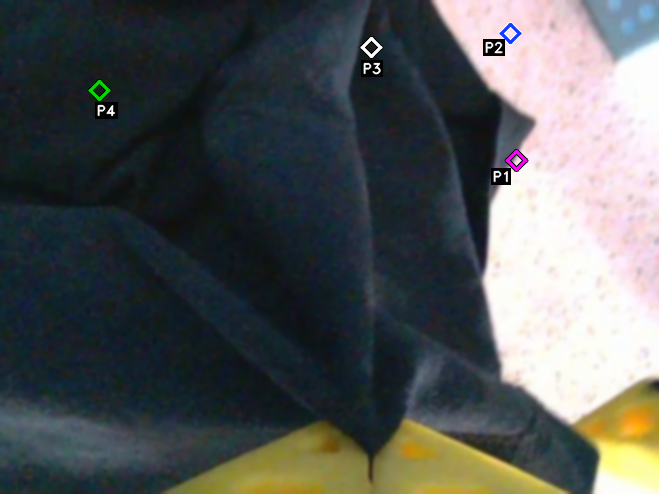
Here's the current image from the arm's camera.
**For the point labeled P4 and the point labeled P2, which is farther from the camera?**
The point labeled P2

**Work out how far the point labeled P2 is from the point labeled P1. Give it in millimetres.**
72 mm

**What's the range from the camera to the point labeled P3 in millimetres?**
280 mm

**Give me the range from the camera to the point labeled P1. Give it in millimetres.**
316 mm

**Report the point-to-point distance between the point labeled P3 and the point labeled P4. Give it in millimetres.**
122 mm

